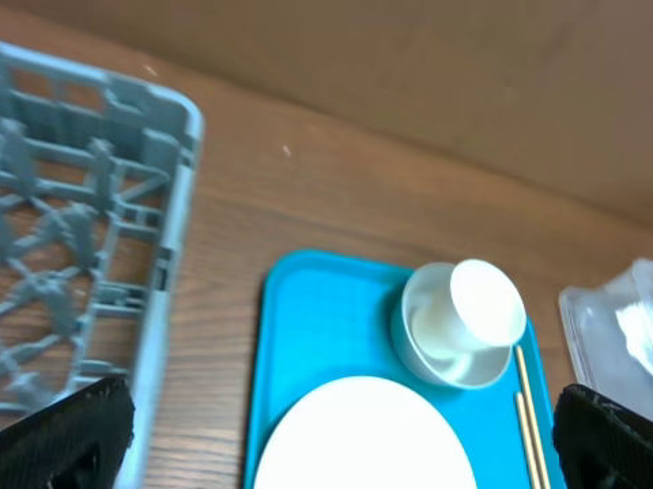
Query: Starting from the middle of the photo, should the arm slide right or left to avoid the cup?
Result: left
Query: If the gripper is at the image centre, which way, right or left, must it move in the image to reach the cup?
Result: right
